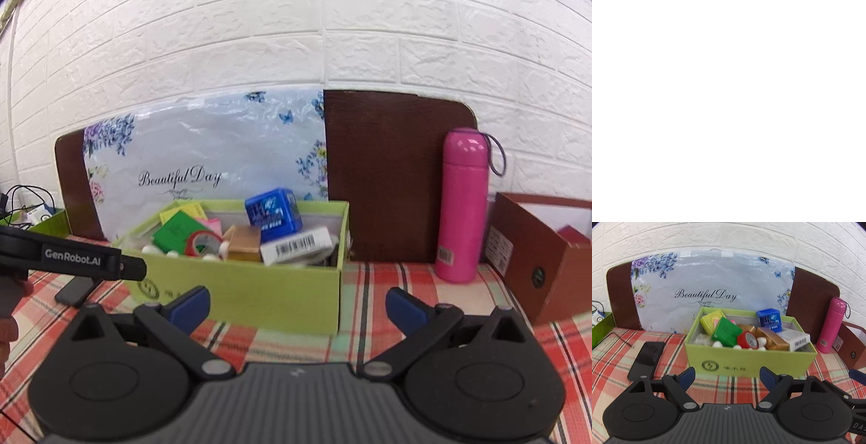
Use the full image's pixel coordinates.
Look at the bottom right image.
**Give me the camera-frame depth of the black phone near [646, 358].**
Roughly 28.3 cm

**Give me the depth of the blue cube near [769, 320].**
Roughly 30.0 cm

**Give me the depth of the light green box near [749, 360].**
Roughly 23.7 cm

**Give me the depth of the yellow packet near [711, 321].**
Roughly 30.9 cm

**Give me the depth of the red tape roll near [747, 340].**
Roughly 25.1 cm

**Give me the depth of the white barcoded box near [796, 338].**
Roughly 24.4 cm

